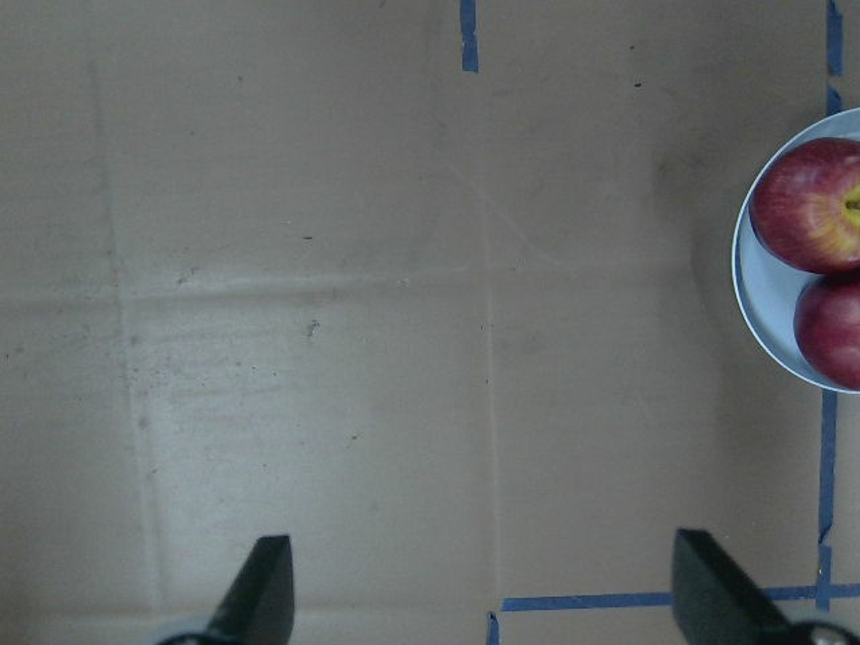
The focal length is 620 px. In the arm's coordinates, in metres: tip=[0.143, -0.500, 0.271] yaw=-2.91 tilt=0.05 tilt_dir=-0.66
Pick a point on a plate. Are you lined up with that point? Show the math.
Plate: pixel (769, 288)
Where the gripper would land: (464, 387)
Offset right in the picture ~ 0.198 m
Offset up in the picture ~ 0.065 m
Picture right, in the arm's axes = (cos(yaw), sin(yaw)) = (cos(-2.91), sin(-2.91)) = (-0.973, -0.230)
Picture up, in the arm's axes = (-sin(yaw), cos(yaw)) = (0.230, -0.973)
Move = offset right * picture right + offset up * picture up = 0.198 * (-0.973, -0.230) + 0.065 * (0.230, -0.973) = (-0.178, -0.109) m
Target = tip + move = (0.143, -0.500) + (-0.178, -0.109) = (-0.035, -0.609) m
Distance to move = sqrt((-0.178)**2 + (-0.109)**2) = 0.209 m
Lined up (within 0.02 m)? 0.209 >= 0.02, so no
